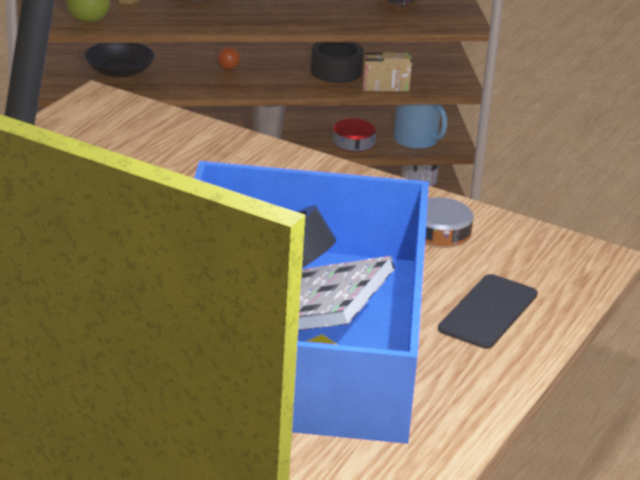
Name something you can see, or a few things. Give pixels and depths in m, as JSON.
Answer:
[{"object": "phone", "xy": [487, 311], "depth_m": 2.146}]

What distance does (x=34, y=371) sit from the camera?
1.420 meters

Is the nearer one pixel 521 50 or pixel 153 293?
pixel 153 293

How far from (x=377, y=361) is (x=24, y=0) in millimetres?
684

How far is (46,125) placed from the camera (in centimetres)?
252.9

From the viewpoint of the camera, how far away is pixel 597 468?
2944 mm

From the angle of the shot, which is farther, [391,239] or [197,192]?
[391,239]

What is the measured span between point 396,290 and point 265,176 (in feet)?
0.741

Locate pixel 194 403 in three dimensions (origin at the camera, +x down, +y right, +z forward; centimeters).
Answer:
(12.9, -9.9, 134.1)

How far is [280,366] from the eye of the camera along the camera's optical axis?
1278 millimetres

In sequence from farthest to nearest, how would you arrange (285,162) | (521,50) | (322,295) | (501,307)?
(521,50) → (285,162) → (501,307) → (322,295)

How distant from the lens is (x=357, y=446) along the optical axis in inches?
75.10

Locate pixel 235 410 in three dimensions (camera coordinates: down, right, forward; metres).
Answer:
(0.133, -0.066, 1.322)

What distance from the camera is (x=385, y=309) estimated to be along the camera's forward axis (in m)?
2.146

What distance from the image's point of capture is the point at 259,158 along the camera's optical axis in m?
2.477

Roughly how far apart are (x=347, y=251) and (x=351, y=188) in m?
0.096

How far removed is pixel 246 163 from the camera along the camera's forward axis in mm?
2462

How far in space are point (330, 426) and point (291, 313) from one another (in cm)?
67.2
